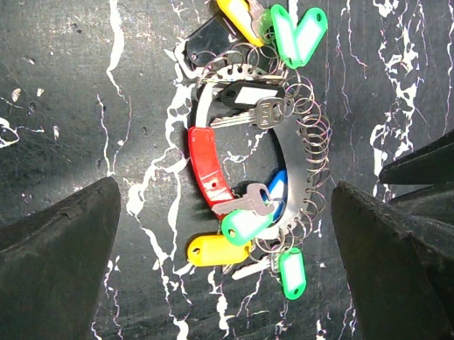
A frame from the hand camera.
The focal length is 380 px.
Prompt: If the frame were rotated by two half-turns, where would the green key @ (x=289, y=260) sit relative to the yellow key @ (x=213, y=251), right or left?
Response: Right

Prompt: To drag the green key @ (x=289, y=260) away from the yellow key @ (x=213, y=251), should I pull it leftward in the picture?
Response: No

